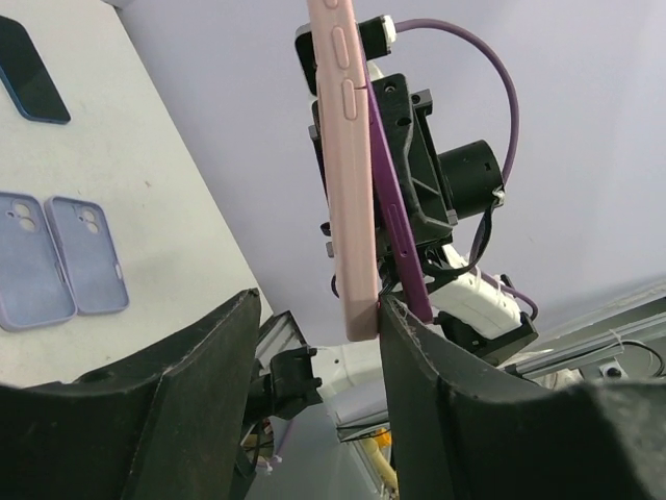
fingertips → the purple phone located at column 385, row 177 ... 5.1cm
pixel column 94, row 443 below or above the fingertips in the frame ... below
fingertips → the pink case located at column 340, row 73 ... 7.7cm
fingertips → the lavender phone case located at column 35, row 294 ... 40.3cm
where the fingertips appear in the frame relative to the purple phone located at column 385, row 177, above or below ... below
